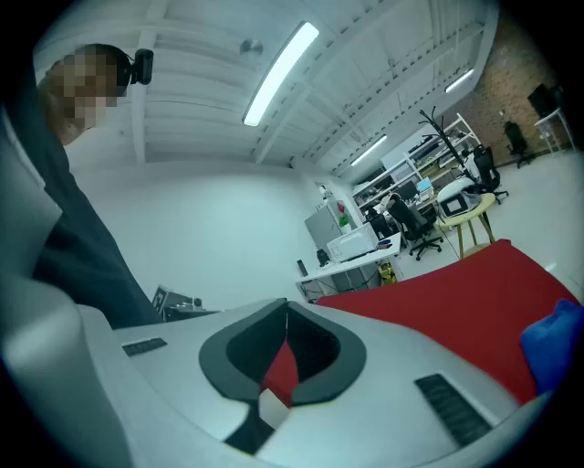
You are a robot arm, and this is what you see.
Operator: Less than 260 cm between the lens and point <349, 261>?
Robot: yes
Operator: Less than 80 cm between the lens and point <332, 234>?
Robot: no
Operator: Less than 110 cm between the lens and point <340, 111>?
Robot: no
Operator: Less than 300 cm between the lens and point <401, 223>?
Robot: yes
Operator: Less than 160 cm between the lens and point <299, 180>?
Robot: no
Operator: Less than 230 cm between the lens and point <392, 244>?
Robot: yes
